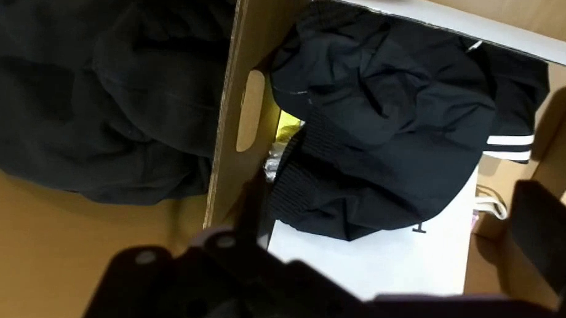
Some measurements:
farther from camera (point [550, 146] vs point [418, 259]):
Point [550, 146].
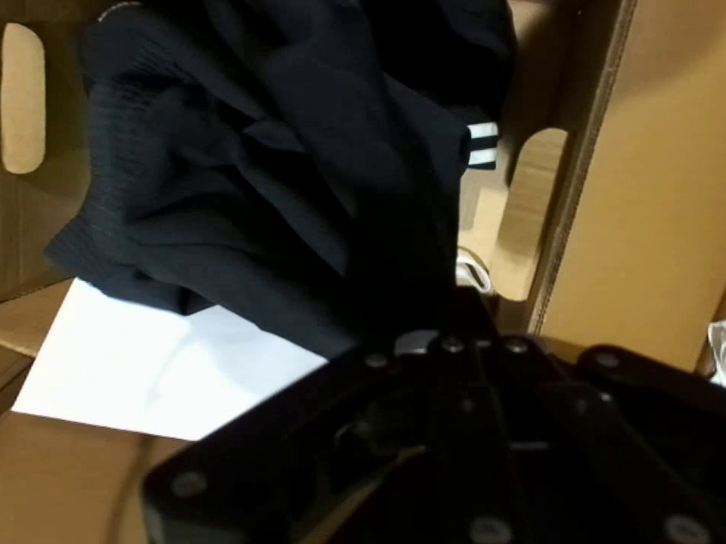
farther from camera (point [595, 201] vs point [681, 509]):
Point [595, 201].
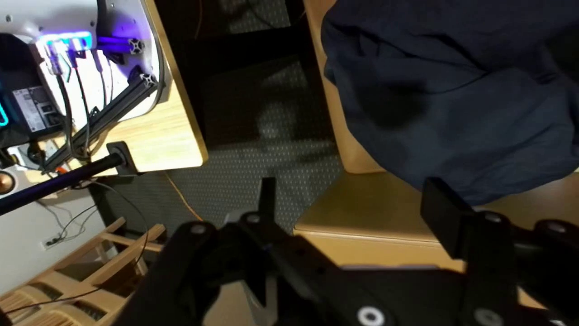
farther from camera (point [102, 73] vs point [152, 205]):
Point [152, 205].
